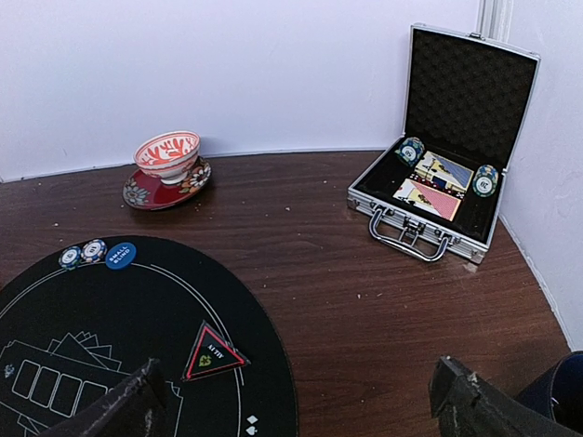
Compare the depth of the spot at pixel 246,165 and the spot at pixel 328,199. Which is farther? Answer in a sentence.
Of the spot at pixel 246,165 and the spot at pixel 328,199, the camera is farther from the spot at pixel 246,165.
The spot at pixel 483,131 and the spot at pixel 72,336: which is further from the camera? Answer in a sentence.
Out of the spot at pixel 483,131 and the spot at pixel 72,336, the one further from the camera is the spot at pixel 483,131.
distance camera the spot at pixel 70,53
[m] Answer in a sentence.
The distance between the lens and the spot at pixel 70,53 is 0.446 m.
